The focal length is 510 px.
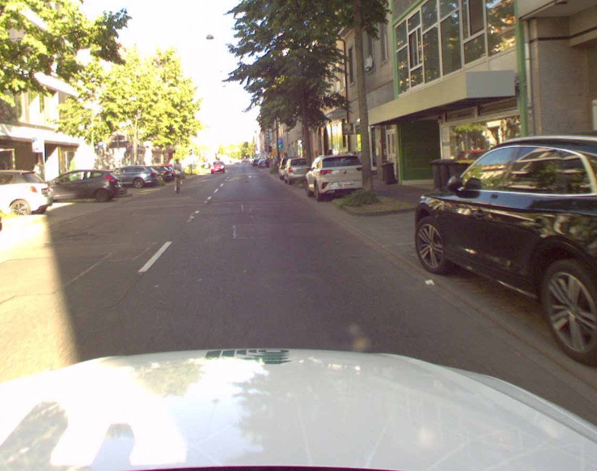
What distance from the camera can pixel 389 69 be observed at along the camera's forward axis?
22.5m

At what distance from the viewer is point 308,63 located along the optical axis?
25.1m

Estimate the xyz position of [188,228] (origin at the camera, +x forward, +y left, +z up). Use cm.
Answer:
(1144, 253, 17)

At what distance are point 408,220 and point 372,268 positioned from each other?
4221 millimetres

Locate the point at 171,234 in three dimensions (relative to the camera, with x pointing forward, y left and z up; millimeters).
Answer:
(10387, 2652, 27)

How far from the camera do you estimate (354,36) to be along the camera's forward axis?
13812mm

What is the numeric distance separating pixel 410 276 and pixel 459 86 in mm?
7350

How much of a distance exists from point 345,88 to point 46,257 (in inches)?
1042

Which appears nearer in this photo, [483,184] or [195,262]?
[483,184]

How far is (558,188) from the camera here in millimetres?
4238

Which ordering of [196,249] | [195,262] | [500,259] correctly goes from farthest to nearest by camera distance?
[196,249], [195,262], [500,259]

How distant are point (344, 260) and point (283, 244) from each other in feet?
5.45

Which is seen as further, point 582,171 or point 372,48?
point 372,48

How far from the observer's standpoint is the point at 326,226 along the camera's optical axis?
11.3 meters

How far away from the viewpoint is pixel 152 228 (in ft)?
37.5

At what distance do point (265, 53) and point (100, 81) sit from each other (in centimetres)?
856

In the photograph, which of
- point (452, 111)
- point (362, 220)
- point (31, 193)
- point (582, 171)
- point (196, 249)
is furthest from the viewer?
point (452, 111)

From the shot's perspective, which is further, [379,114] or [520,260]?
[379,114]

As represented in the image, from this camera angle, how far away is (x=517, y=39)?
1217 centimetres

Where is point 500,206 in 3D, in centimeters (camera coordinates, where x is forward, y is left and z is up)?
(496, -181, 29)

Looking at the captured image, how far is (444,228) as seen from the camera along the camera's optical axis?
6291 millimetres

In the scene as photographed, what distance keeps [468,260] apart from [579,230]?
199 centimetres

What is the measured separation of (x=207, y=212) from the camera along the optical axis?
47.6 feet
